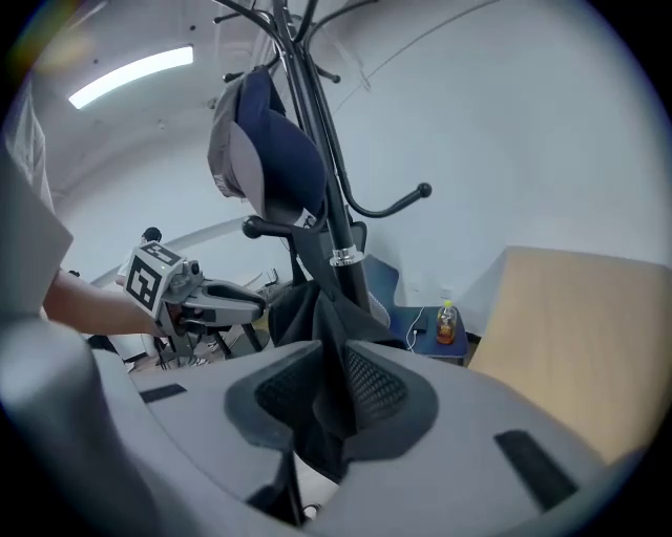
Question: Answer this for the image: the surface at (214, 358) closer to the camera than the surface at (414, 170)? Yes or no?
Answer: No.

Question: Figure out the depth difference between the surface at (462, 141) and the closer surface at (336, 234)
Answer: 37.9cm.

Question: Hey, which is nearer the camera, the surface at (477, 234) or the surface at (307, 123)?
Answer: The surface at (307, 123).

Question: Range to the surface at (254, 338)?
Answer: 141.6cm.

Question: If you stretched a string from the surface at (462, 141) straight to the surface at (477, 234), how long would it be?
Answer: 55.4cm.

